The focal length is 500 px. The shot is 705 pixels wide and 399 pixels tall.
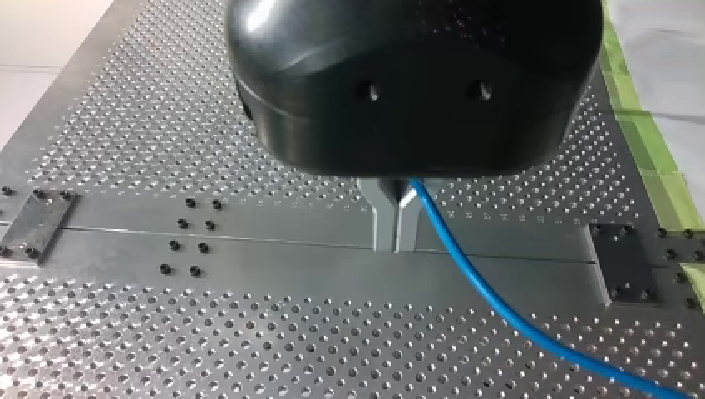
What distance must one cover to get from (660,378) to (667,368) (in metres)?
0.013

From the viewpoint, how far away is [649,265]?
53.3 centimetres

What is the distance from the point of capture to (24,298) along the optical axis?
0.491 metres

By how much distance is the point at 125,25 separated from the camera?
81.3 cm

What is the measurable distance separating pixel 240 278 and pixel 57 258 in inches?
7.55

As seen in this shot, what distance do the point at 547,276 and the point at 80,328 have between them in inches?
18.04

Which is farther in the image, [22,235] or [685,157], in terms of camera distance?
[685,157]

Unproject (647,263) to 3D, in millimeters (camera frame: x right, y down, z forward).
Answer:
(304, 51, 533)

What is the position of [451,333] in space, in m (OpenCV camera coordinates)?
(0.088, 0.112, 0.478)

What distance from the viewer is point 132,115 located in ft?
2.200

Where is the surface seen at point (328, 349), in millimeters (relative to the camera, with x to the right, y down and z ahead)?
(-27, 124, 466)

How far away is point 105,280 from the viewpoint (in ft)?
1.664

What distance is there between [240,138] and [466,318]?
359mm

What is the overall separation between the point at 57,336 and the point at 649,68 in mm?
854

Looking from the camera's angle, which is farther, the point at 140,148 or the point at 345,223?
the point at 140,148

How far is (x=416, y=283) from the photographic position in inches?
20.18

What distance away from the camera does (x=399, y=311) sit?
49.1 centimetres

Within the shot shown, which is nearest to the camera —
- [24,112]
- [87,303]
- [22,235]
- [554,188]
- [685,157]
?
[87,303]

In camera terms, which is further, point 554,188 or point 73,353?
point 554,188

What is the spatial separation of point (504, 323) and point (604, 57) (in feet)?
1.697

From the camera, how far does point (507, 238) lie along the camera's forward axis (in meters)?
0.552

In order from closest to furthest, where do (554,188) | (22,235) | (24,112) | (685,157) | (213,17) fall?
(22,235)
(554,188)
(685,157)
(24,112)
(213,17)

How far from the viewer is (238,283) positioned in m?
0.508
